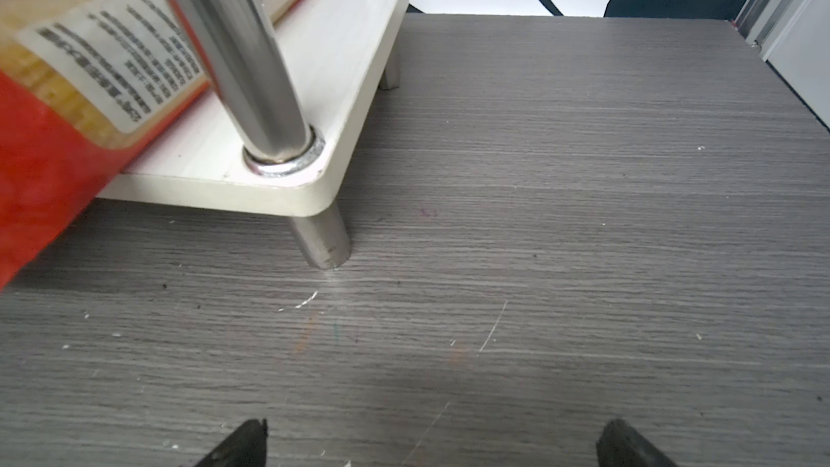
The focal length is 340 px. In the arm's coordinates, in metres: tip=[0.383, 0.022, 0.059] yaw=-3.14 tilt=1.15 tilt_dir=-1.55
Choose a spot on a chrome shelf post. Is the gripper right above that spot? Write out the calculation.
Chrome shelf post: pixel (243, 51)
Spot straight below the gripper: (437, 463)
Error right in the image ≈ -0.051 m
Error up in the image ≈ 0.082 m
Image right, in the arm's axes = (cos(yaw), sin(yaw)) = (cos(-3.14), sin(-3.14)) = (-1.000, -0.002)
Image up, in the arm's axes = (-sin(yaw), cos(yaw)) = (0.002, -1.000)
Move = error right × image right + error up × image up = -0.051 × (-1.000, -0.002) + 0.082 × (0.002, -1.000) = (0.051, -0.082) m
Goal = tip + move = (0.383, 0.022) + (0.051, -0.082) = (0.434, -0.060) m
Distance to move = √(0.051² + (-0.082)²) = 0.097 m
Lined up (within 0.02 m)? 0.097 ≥ 0.02, so no
